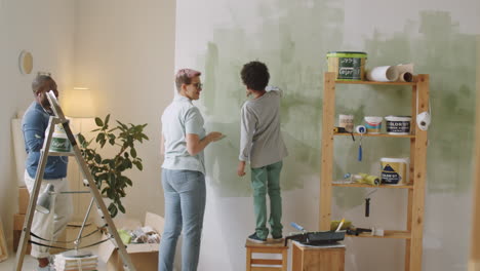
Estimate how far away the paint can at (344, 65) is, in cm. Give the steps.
Edge pixels: (327, 64), (365, 64)
Real size ≈ 26.2 cm
Size in the image = 365 - 327 = 38 px
Focal length ≈ 580 px
Depth = focal length * real size / size in the image = 580 * 26.2 / 38 = 399.9 cm
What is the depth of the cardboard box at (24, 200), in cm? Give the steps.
Edge pixels: (24, 186), (23, 214)
Real size ≈ 24.7 cm
Size in the image = sqrt((24 - 23)^2 + (214 - 186)^2) = 28 px
Depth = focal length * real size / size in the image = 580 * 24.7 / 28 = 511.6 cm
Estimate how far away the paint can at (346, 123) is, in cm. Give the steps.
Edge pixels: (349, 114), (349, 132)
Real size ≈ 12.5 cm
Size in the image = 132 - 114 = 18 px
Depth = focal length * real size / size in the image = 580 * 12.5 / 18 = 402.8 cm
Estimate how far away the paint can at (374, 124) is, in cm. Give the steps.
Edge pixels: (363, 119), (382, 119)
Real size ≈ 13.3 cm
Size in the image = 382 - 363 = 19 px
Depth = focal length * real size / size in the image = 580 * 13.3 / 19 = 406.0 cm
